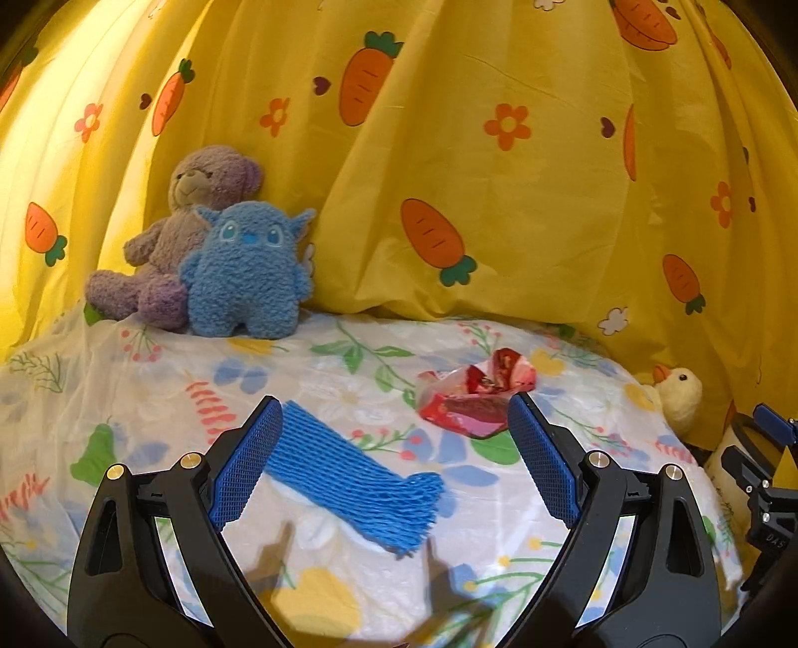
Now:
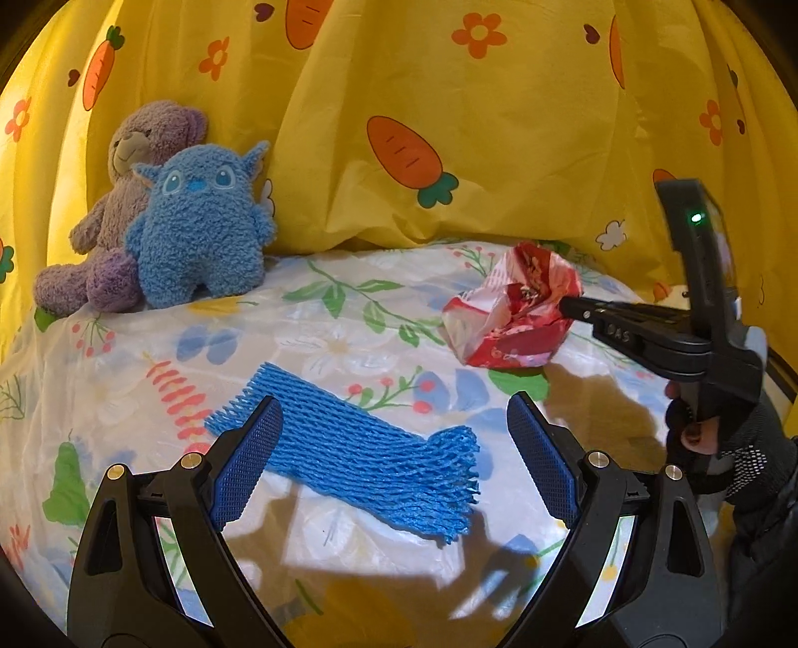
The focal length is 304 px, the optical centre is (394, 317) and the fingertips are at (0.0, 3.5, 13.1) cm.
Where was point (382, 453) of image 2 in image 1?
[368, 482]
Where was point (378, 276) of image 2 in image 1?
[394, 344]
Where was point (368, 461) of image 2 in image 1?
[356, 486]
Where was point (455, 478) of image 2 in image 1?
[418, 508]
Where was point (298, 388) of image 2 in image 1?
[312, 424]
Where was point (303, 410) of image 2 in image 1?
[313, 441]
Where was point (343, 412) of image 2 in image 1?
[344, 448]
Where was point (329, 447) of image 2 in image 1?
[328, 471]
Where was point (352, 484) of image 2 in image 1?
[340, 500]
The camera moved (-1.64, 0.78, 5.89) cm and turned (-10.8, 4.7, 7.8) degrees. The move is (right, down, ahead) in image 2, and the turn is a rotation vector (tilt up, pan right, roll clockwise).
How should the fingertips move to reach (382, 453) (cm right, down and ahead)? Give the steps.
Match in image 1: (368, 482)
Lens distortion: too large to triangulate
Estimated depth ≈ 17.0 cm
Right of the camera ≈ -0.8 cm
Down from the camera ≈ 8.2 cm
From the fingertips = (right, down, depth) − fingertips = (-0.8, 8.2, 17.0) − (0.0, 3.5, 13.1) = (-0.8, 4.7, 3.9) cm
Between the fingers? no
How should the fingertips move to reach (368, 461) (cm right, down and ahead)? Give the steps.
Match in image 1: (356, 486)
Lens distortion: too large to triangulate
Estimated depth ≈ 16.6 cm
Right of the camera ≈ -1.6 cm
Down from the camera ≈ 8.6 cm
From the fingertips = (right, down, depth) − fingertips = (-1.6, 8.6, 16.6) − (0.0, 3.5, 13.1) = (-1.6, 5.1, 3.5) cm
Between the fingers? no
